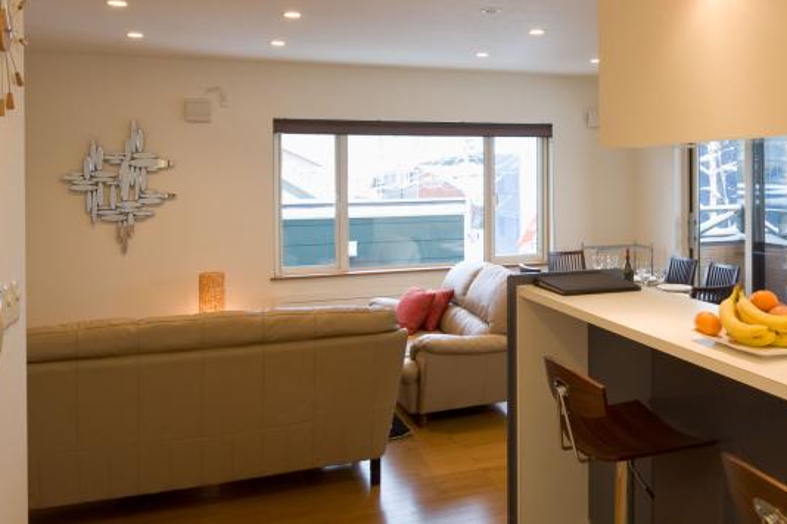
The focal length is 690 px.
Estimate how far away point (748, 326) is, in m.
1.75
